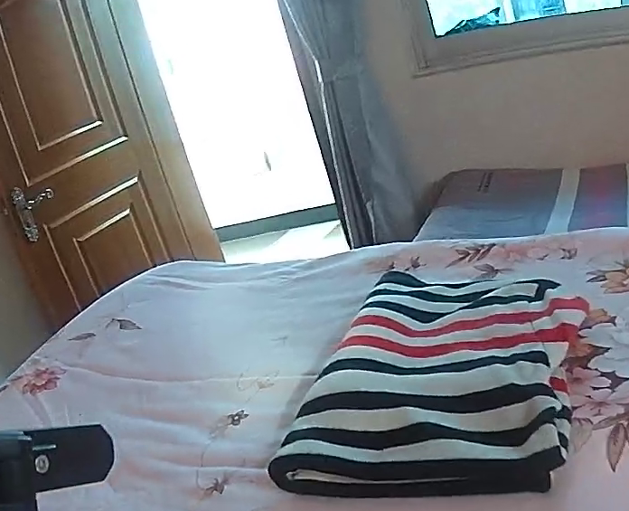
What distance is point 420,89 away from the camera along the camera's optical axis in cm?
221.5

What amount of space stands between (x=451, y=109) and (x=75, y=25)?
1.467 metres

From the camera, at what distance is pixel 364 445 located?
503mm

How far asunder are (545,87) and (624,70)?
26.2cm

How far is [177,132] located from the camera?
113.68 inches

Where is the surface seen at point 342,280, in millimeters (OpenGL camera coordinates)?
(36, -32, -858)

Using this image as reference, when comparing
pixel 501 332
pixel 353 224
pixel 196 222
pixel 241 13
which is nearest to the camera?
pixel 501 332

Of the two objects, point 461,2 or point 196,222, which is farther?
point 196,222

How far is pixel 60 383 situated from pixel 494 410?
1.852ft

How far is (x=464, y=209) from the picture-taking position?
1.882 m

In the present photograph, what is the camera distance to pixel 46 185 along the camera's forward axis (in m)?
2.263

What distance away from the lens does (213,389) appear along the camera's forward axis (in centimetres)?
69.5

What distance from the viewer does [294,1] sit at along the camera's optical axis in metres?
2.110

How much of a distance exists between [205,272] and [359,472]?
60.1 cm

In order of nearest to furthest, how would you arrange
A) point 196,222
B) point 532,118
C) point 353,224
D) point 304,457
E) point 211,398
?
1. point 304,457
2. point 211,398
3. point 532,118
4. point 353,224
5. point 196,222

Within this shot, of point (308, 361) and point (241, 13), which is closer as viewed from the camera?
point (308, 361)

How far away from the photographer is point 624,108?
1.928m

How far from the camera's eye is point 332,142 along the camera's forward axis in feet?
7.443

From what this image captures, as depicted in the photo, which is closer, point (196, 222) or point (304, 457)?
point (304, 457)

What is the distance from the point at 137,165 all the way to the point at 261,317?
1.989m

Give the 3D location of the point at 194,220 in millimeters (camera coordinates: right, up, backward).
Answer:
(-523, 164, -2920)

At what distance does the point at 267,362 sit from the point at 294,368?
0.041 metres

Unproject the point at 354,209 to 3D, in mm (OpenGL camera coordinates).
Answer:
(135, 160, -2323)
